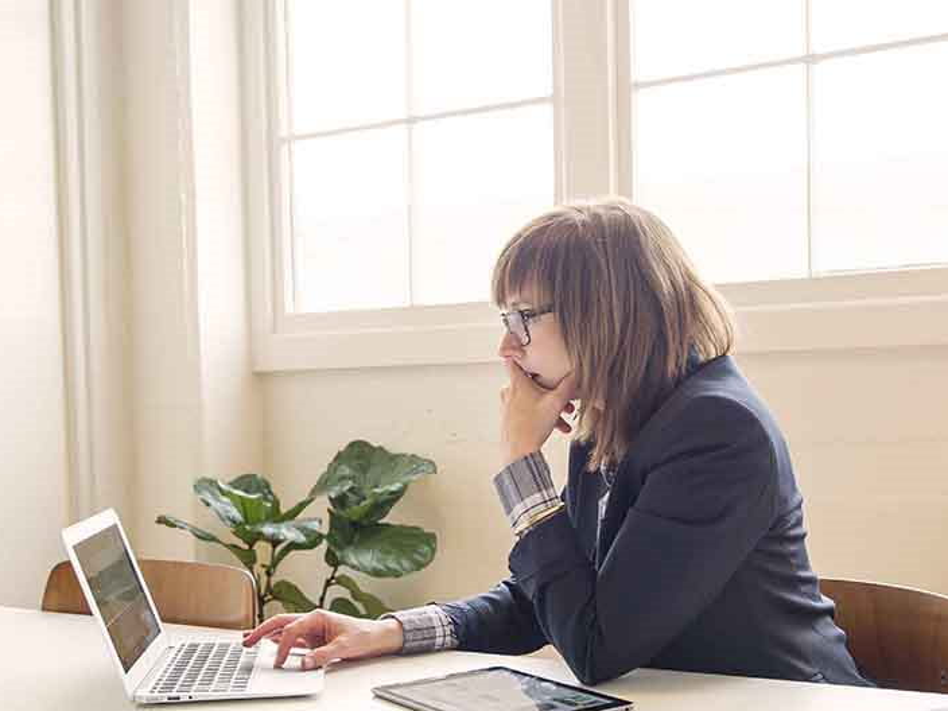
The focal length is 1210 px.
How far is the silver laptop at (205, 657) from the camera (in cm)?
147.7
